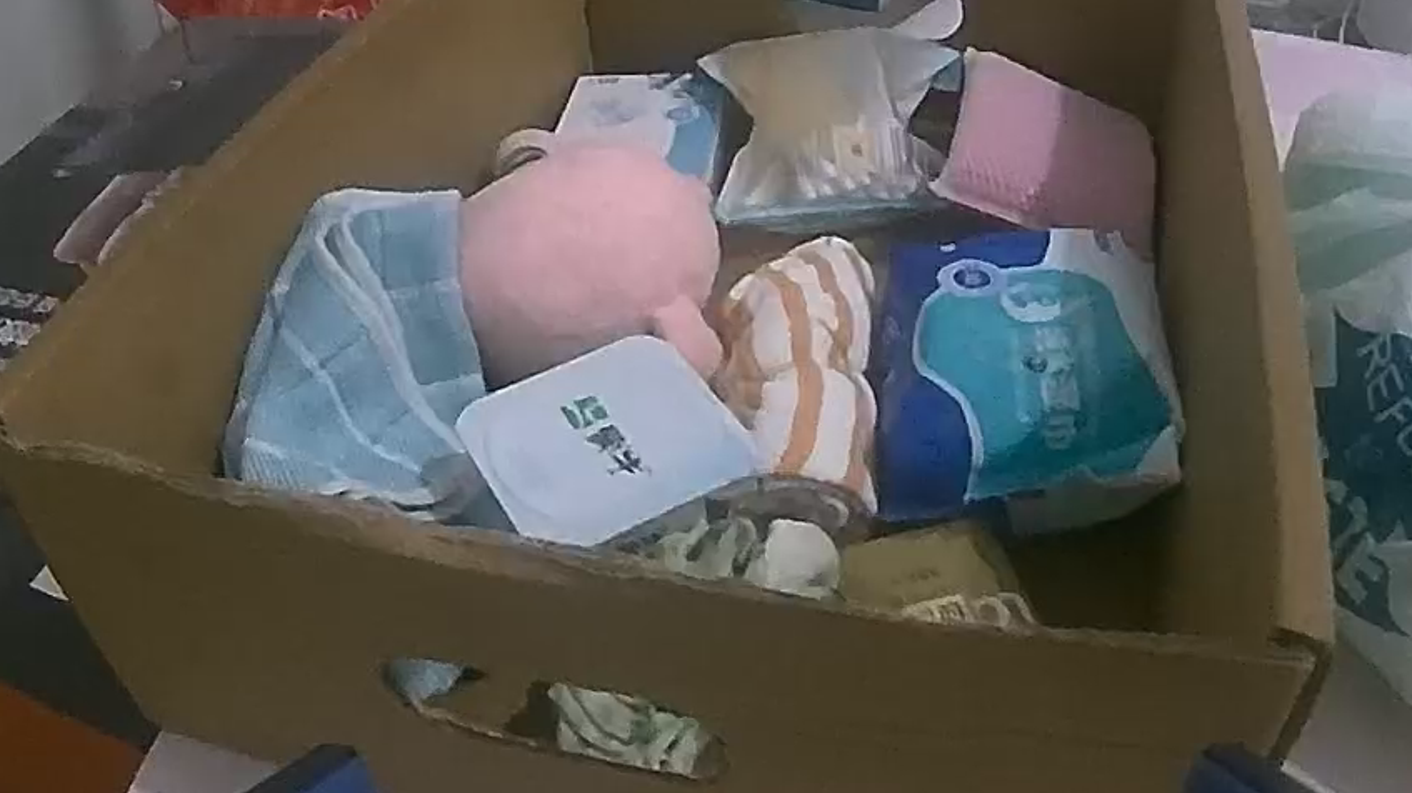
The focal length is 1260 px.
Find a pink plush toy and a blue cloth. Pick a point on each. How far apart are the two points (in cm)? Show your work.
Pink plush toy: at (585, 257), depth ≈ 36.9 cm
Blue cloth: at (360, 349), depth ≈ 33.2 cm
Gap across the image ≈ 6.5 cm
Depth gap = 36.9 - 33.2 = 3.7 cm
Straight-line distance = √(gap across the image² + depth gap²) = √(6.5² + 3.7²) = 7.5 cm
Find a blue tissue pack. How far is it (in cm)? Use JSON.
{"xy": [1027, 374], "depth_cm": 34.6}
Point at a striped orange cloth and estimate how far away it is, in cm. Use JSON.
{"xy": [802, 365], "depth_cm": 36.4}
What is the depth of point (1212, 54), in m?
0.39
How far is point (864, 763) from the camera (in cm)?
24.6
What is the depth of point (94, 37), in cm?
132.4
